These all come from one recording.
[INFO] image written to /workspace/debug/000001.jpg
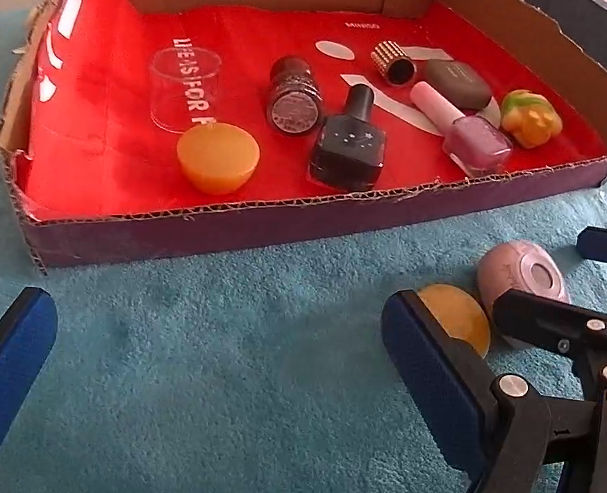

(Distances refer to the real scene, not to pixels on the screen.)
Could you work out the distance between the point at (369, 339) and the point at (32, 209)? Around 0.129 metres.
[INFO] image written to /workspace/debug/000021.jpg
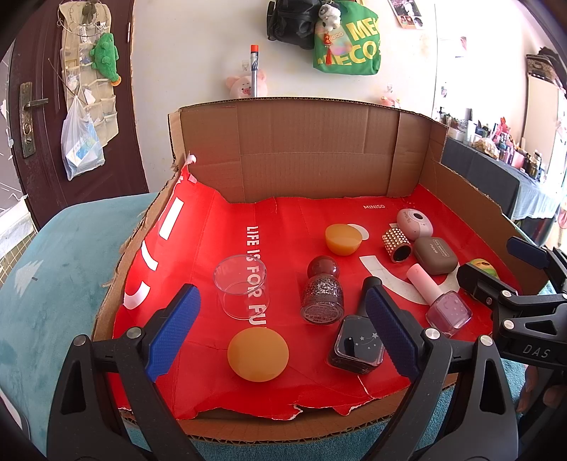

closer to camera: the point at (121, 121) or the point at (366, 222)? The point at (366, 222).
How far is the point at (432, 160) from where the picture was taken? Around 0.265 metres.
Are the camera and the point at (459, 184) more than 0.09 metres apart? Yes.
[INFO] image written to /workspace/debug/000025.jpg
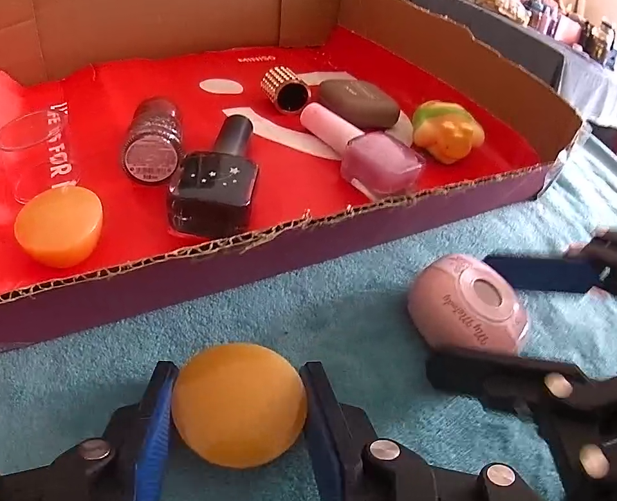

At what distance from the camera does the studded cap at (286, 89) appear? Around 0.238 metres.
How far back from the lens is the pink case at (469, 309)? Around 0.131 metres.
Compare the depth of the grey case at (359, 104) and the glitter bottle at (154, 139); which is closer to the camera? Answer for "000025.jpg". The glitter bottle.
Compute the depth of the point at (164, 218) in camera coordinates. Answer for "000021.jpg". Around 0.177 metres.
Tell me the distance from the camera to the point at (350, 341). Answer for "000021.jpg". Around 0.117 metres.
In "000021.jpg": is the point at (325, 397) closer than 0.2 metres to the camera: Yes.
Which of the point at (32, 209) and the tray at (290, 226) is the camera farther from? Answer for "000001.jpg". The tray at (290, 226).
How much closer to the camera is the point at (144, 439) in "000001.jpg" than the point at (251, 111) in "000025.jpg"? 0.120 metres.
